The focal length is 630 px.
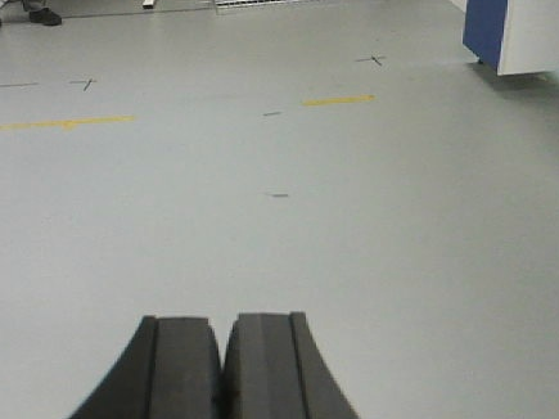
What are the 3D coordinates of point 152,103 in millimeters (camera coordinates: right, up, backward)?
(-523, 438, -2566)

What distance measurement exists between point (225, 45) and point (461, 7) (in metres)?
1.308

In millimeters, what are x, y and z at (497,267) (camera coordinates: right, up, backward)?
(525, -141, -1599)

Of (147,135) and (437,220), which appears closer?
(437,220)

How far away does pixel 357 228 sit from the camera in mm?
1757

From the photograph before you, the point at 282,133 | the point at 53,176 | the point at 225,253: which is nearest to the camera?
the point at 225,253

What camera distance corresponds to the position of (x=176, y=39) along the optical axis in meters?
3.304

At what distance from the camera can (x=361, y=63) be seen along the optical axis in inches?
112.98

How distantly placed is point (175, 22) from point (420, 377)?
280.6 cm

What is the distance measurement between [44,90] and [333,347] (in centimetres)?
198.2

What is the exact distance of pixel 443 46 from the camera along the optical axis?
2.990 m

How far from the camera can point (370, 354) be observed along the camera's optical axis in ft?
4.466

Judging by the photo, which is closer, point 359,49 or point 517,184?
point 517,184

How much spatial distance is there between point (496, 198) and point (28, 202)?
54.98 inches

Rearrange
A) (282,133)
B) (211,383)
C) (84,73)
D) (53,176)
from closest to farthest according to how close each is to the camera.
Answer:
(211,383), (53,176), (282,133), (84,73)

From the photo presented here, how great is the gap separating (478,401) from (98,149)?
5.008 ft

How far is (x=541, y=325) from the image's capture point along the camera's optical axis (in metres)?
1.428

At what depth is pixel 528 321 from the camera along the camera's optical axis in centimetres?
144.0

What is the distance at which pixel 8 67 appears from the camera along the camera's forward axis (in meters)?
3.037

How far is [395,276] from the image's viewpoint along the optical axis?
1.577 m

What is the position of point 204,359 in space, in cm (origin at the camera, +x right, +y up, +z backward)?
(-1.3, -2.6, -11.0)

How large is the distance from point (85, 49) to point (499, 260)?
242.5cm
